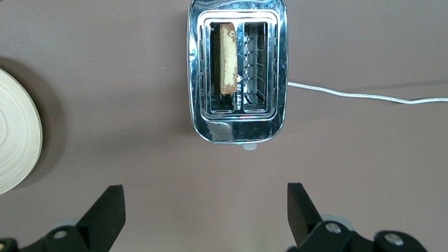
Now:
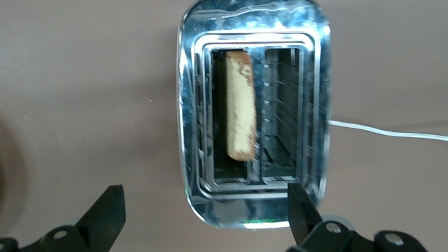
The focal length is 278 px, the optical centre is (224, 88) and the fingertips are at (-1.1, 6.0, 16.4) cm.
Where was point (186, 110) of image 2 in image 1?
[193, 61]
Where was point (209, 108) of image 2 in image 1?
[208, 62]
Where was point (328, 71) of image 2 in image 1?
[286, 37]
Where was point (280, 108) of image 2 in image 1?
[259, 69]
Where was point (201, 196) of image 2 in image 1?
[203, 121]
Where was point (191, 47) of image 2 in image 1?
[197, 20]
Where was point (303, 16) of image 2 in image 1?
[269, 1]
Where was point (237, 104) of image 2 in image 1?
[226, 54]
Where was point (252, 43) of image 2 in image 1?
[236, 18]
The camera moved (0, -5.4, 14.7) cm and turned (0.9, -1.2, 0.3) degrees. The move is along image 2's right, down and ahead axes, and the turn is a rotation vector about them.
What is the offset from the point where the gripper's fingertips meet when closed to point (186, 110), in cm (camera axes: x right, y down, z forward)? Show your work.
Match in image 1: (193, 61)
Lens distortion: small
With the camera's turn undone = (193, 61) rotated by (-0.9, 1.2, -0.3) degrees = (199, 66)
Parallax in y = 66 - 110 = -44 px
Pixels from centre = 66 - 88 = -22 px
Depth = (focal length * move down - pixels from centre * move ahead) / parallax = (278 * (-5.4) - (-22) * 14.7) / (-44) = (-1501.2 - (-323.4)) / (-44) = -1177.8 / (-44) = 26.8 cm
Right of the camera = (x - centre x) * depth / focal length = (186 - 224) * 26.8 / 278 = -3.7 cm
Down from the camera = (y - centre y) * depth / focal length = (110 - 88) * 26.8 / 278 = 2.1 cm
From the fingertips = (right, down, depth) - fingertips = (-3.7, 2.1, 26.8) - (-1.1, 6.0, 16.4) = (-2.6, -3.9, 10.4) cm
Between the fingers? no
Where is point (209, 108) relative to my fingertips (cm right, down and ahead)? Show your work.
Match in image 1: (208, 62)
Lens distortion: small
With the camera's turn undone = (208, 62) rotated by (-0.9, 1.2, -0.3) degrees = (214, 66)
Parallax in y = 66 - 108 = -42 px
Pixels from centre = 66 - 88 = -22 px
Depth = (focal length * move down - pixels from centre * move ahead) / parallax = (278 * (-5.4) - (-22) * 14.7) / (-42) = (-1501.2 - (-323.4)) / (-42) = -1177.8 / (-42) = 28.0 cm
Right of the camera = (x - centre x) * depth / focal length = (209 - 224) * 28.0 / 278 = -1.5 cm
Down from the camera = (y - centre y) * depth / focal length = (108 - 88) * 28.0 / 278 = 2.0 cm
From the fingertips = (right, down, depth) - fingertips = (-1.5, 2.0, 28.0) - (-1.1, 6.0, 16.4) = (-0.4, -4.0, 11.6) cm
Between the fingers? no
